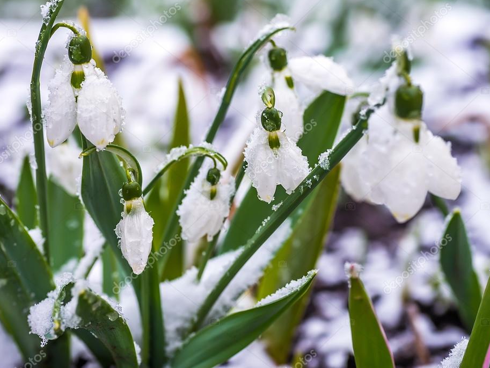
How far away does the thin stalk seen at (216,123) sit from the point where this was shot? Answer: The depth is 10.7 in.
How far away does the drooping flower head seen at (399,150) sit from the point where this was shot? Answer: The depth is 9.3 in.
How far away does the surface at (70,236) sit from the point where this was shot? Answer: The depth is 12.5 in.
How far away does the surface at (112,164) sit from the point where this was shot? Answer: The depth is 9.8 in.
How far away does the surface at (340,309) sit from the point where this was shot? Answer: The depth is 15.5 in.
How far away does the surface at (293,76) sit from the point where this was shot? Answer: The depth is 10.3 in.
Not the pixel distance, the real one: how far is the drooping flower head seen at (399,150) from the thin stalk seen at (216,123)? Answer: About 2.6 in, straight-line.
